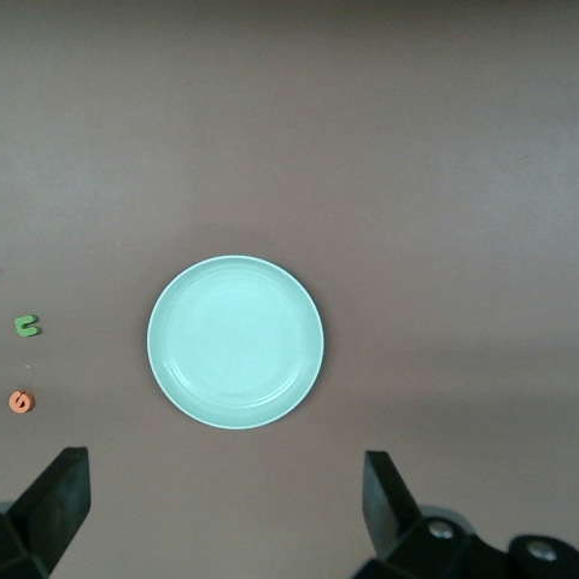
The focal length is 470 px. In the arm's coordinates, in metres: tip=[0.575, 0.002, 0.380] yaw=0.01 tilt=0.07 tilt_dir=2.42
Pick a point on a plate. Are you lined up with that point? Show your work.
Plate: pixel (235, 326)
Spot straight below the gripper: (266, 320)
Offset right in the picture ≈ -0.035 m
Offset up in the picture ≈ -0.007 m
Picture right, in the arm's axes = (cos(yaw), sin(yaw)) = (cos(0.01), sin(0.01)) = (1.000, 0.010)
Picture up, in the arm's axes = (-sin(yaw), cos(yaw)) = (-0.010, 1.000)
Move = offset right × picture right + offset up × picture up = -0.035 × (1.000, 0.010) + (-0.007) × (-0.010, 1.000) = (-0.035, -0.007) m
Target = tip + move = (0.575, 0.002) + (-0.035, -0.007) = (0.540, -0.005) m
Distance to move = √((-0.035)² + (-0.007)²) = 0.036 m
Lined up (within 0.02 m)? 0.036 ≥ 0.02, so no
